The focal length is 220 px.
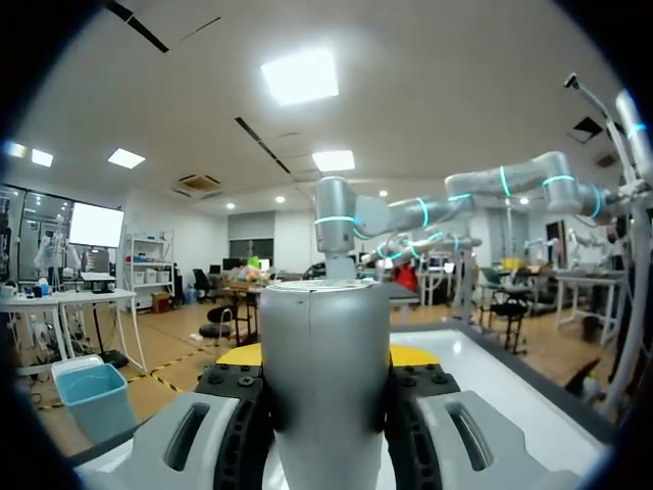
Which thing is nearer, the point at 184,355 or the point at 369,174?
the point at 184,355

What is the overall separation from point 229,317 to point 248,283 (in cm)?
60.8

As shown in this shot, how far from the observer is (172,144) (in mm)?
2098

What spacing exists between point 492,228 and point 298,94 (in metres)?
5.40

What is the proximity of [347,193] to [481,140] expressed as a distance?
297.7cm

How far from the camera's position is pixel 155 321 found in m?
2.59

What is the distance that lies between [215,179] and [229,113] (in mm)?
1963

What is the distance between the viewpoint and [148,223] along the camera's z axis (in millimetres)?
3365

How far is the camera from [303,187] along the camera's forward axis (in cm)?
425.3

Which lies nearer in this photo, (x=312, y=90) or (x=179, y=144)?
(x=312, y=90)

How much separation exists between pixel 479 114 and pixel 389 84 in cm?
117.0

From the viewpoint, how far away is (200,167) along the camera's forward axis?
9.676 feet

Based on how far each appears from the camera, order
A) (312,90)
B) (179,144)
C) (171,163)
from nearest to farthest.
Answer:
(312,90) < (179,144) < (171,163)

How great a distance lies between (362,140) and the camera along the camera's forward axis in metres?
2.64

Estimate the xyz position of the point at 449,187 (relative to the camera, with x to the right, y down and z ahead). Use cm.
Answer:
(42.0, -23.3, 66.5)

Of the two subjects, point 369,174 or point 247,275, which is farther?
point 369,174

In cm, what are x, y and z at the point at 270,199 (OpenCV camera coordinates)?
(-138.5, -121.3, 470.8)

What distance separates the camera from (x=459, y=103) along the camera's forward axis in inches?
63.16

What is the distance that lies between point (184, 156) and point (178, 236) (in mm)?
2431

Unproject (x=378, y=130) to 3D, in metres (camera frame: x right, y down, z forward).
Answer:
(0.585, -1.542, 2.367)

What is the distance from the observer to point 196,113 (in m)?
1.67

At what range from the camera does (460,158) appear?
280.2cm

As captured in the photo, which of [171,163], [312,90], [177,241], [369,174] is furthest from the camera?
[177,241]
